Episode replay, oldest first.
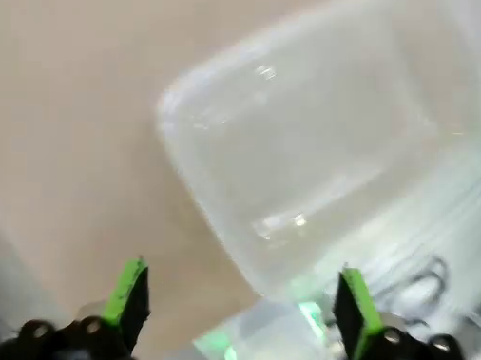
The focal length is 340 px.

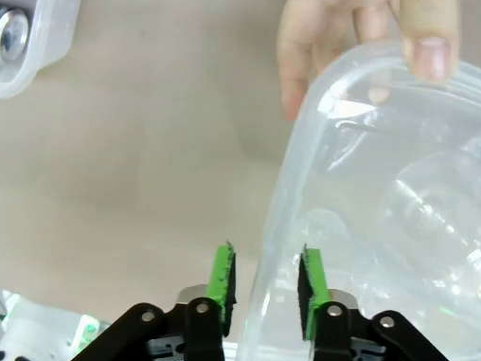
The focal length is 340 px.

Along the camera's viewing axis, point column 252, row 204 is 345 mm out.
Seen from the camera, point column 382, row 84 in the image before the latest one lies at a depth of 444 mm.
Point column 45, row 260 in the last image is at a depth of 322 mm.
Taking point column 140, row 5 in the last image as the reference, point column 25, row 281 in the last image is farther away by 54 mm.
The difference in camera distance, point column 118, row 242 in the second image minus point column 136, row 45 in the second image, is 48 mm.
